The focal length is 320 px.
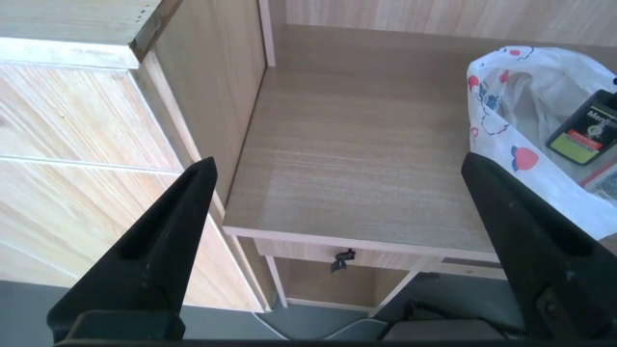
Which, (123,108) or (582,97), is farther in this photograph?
(582,97)

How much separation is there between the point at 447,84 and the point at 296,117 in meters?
0.29

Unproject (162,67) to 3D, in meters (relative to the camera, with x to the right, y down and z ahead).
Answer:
(-0.112, -0.086, 0.242)

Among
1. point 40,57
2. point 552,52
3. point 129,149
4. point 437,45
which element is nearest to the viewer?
point 40,57

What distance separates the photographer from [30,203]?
0.45 meters

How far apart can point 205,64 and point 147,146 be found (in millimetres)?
103

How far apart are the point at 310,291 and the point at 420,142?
0.61 m

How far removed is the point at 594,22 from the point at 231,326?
3.818 feet

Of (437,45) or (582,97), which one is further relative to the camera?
(437,45)

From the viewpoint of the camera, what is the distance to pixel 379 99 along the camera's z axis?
0.55 metres

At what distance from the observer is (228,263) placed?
576mm

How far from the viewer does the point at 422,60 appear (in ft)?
2.03

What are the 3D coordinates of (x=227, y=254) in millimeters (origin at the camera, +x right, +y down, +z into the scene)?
(-136, 125, 531)

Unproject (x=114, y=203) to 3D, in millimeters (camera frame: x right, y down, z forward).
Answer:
(-253, 31, 412)

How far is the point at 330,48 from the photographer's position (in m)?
0.63

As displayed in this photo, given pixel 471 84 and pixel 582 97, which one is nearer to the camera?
pixel 471 84

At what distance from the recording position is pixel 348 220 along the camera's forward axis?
425 mm

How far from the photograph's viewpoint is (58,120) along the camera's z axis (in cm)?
27.6

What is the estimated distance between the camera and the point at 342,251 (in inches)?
18.95

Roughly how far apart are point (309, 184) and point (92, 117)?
0.888 ft

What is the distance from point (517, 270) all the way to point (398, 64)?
58.2cm

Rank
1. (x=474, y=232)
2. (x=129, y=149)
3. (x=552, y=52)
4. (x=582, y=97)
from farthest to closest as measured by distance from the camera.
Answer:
(x=582, y=97)
(x=552, y=52)
(x=474, y=232)
(x=129, y=149)

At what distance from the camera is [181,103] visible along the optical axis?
0.909ft
